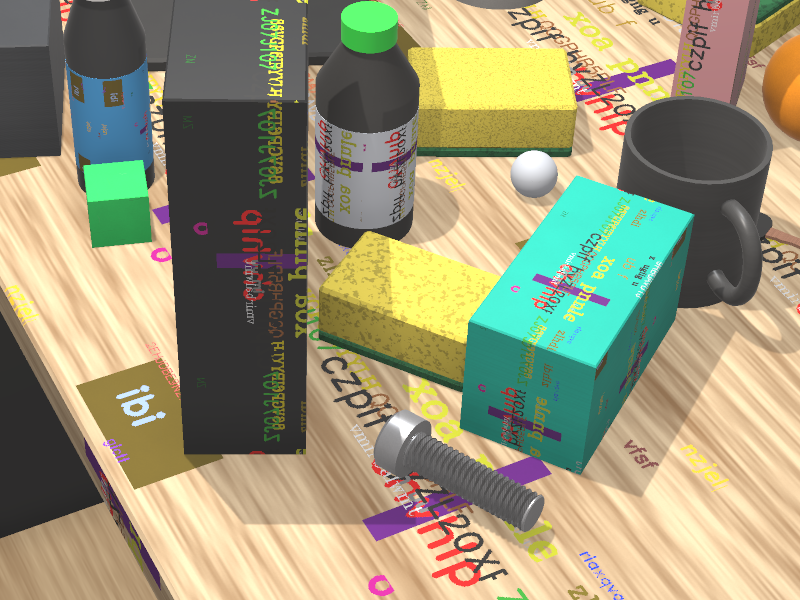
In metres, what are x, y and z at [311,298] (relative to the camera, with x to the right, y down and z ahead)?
(-0.048, -0.001, 0.983)

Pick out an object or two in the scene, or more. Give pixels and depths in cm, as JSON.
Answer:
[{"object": "block", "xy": [117, 203], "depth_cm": 99.1}, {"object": "bottle", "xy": [366, 130], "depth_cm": 96.0}]

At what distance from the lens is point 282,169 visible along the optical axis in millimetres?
776

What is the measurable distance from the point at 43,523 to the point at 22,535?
1.03 inches

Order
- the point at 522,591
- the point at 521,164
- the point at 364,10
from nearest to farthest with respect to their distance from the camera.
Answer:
the point at 522,591 < the point at 364,10 < the point at 521,164

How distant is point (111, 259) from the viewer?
3.285 ft

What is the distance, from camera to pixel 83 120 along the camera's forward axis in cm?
100.7

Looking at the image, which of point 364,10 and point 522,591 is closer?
point 522,591

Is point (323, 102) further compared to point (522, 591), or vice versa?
point (323, 102)

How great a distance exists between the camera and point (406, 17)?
3.923ft

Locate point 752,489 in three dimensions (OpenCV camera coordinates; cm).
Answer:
(17.4, 9.3, 88.9)

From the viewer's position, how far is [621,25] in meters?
1.20

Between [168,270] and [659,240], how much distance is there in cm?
27.2

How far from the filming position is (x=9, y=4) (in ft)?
3.43

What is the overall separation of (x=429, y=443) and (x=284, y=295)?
4.27 inches

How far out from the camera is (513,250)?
102.0 cm

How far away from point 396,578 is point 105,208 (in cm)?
28.5

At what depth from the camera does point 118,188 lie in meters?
0.99
